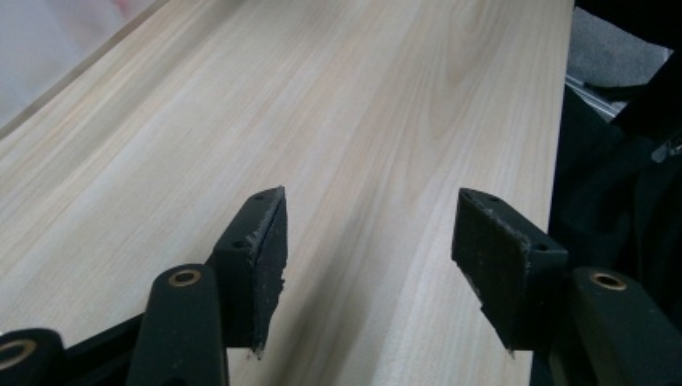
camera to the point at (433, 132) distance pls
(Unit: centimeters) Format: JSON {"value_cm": 18.3}
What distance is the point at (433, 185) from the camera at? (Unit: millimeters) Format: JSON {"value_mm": 170}
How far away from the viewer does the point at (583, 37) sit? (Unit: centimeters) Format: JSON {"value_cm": 134.0}
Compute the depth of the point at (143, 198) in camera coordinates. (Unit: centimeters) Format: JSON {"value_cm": 13.7}
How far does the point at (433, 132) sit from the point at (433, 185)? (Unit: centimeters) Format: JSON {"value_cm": 3.2}
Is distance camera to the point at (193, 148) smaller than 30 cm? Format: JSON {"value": true}
